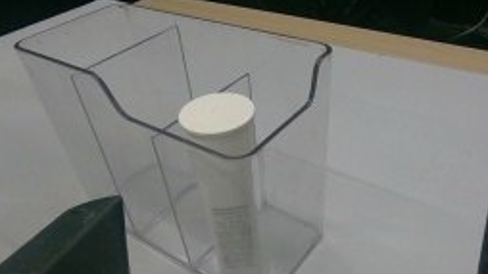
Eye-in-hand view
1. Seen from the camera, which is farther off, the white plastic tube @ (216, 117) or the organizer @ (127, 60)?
The organizer, by depth.
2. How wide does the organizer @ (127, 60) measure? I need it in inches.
Probably around 5.1 in.
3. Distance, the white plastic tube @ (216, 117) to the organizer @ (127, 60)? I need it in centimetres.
Best guess: 6.0 cm.
